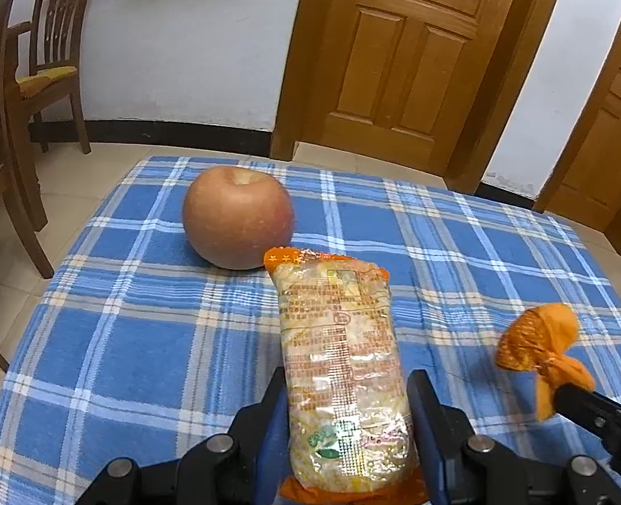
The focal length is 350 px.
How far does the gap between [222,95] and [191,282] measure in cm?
140.0

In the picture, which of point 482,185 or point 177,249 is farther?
point 482,185

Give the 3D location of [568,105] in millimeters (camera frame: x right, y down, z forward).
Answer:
(1147, -724, 1185)

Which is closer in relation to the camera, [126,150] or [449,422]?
[449,422]

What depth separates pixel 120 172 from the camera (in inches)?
54.05

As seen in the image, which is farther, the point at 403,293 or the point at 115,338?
the point at 403,293

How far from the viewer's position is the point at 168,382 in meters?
0.170

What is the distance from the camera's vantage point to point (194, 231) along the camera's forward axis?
0.693 feet

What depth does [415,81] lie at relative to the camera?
1.480 metres

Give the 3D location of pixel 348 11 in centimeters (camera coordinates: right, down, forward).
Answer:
(12.7, -109.5, 130.6)

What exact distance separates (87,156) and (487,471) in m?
1.910

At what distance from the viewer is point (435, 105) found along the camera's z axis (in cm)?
153.6

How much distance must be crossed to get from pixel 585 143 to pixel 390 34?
123.1 centimetres

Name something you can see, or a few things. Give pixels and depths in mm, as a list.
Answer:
- apple (237, 216): 206 mm
- blue plaid tablecloth (132, 344): 184 mm
- long snack packet (340, 361): 108 mm

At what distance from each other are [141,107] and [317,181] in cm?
148.6

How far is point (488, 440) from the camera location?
6.8 cm

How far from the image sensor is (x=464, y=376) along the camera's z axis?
0.197m

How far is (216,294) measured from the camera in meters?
0.221
